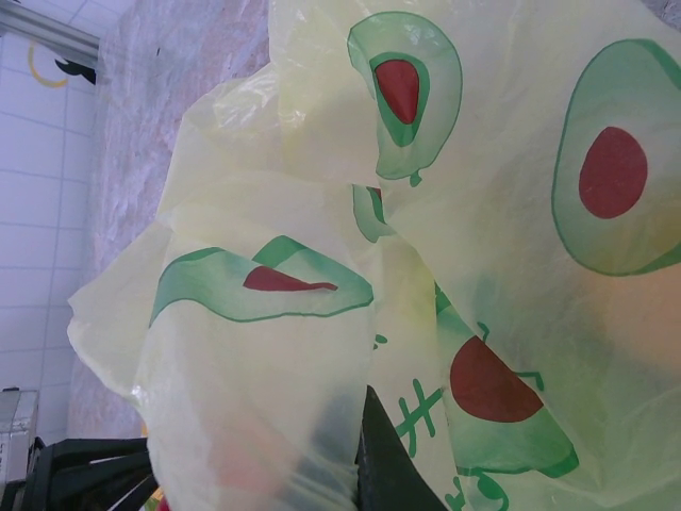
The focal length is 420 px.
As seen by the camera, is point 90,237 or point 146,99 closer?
point 146,99

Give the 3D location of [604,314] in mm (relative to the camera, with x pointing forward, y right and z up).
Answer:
(172, 108, -24)

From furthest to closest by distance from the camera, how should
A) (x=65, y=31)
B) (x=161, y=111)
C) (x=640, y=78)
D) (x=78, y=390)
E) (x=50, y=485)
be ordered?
(x=65, y=31) > (x=78, y=390) > (x=161, y=111) > (x=50, y=485) > (x=640, y=78)

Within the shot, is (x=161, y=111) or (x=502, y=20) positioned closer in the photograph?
(x=502, y=20)

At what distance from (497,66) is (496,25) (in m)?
0.020

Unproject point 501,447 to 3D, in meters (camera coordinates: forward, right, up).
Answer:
(0.193, 0.074, -0.090)

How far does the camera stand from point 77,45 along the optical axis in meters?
0.710

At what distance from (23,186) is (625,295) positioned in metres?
0.828

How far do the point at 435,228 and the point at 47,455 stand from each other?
309mm

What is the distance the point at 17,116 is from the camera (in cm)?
66.9

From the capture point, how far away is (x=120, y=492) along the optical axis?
11.59 inches

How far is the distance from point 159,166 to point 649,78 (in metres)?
0.474

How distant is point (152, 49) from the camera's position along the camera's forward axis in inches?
20.95

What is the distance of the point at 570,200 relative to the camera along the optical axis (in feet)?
0.601

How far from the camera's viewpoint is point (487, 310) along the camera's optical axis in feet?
0.673

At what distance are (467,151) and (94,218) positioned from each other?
634mm

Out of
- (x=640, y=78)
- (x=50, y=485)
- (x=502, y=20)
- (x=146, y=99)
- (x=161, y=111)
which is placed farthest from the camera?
(x=146, y=99)

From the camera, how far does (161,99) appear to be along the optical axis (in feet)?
1.648

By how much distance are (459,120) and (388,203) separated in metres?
0.057

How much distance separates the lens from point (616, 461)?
166 millimetres

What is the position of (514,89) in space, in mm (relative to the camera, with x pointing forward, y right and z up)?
(200, 82, 80)

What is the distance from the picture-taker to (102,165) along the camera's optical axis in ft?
2.101

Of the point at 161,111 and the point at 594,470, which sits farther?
the point at 161,111
